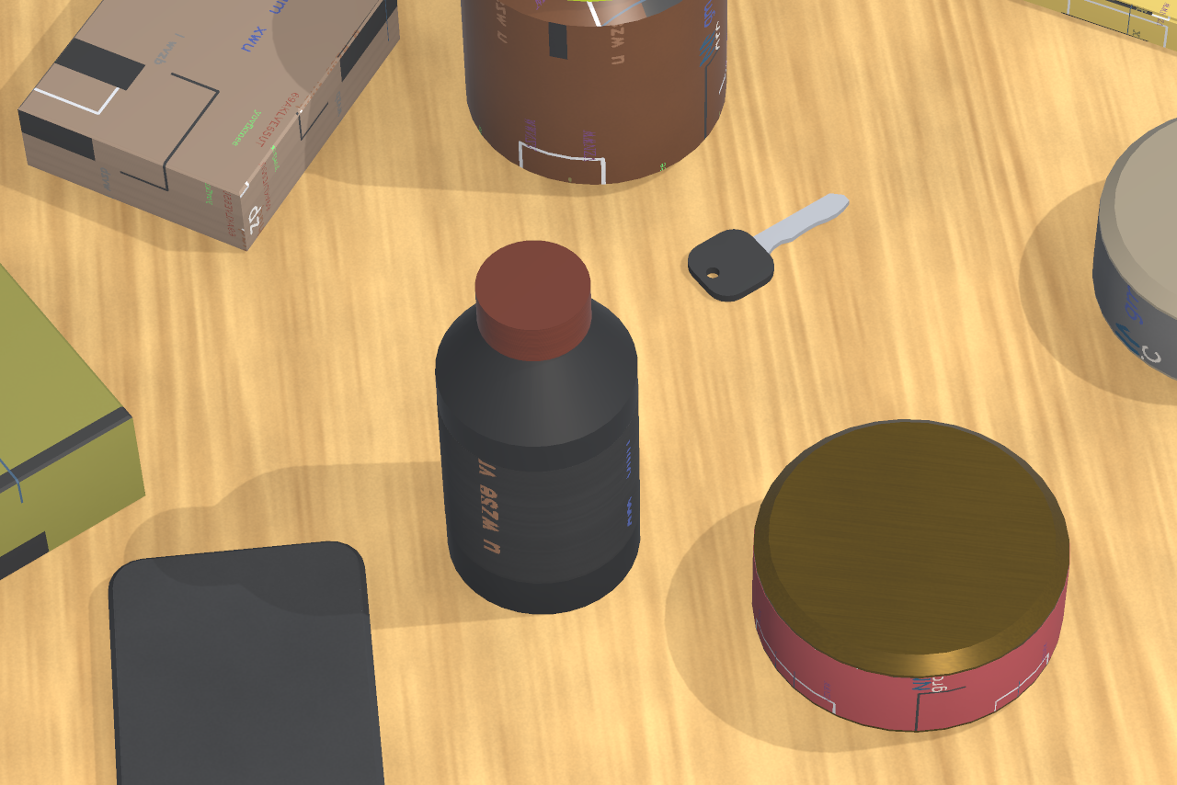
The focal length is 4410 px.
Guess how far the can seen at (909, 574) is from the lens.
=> 1.17 m
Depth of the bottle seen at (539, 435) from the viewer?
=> 1.15 m
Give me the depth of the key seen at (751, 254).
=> 1.28 m
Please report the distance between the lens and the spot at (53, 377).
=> 1.22 m
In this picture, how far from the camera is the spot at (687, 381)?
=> 1.26 m
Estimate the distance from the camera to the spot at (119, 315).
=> 1.28 m
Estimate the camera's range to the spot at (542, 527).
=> 1.18 m
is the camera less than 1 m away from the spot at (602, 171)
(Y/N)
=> N
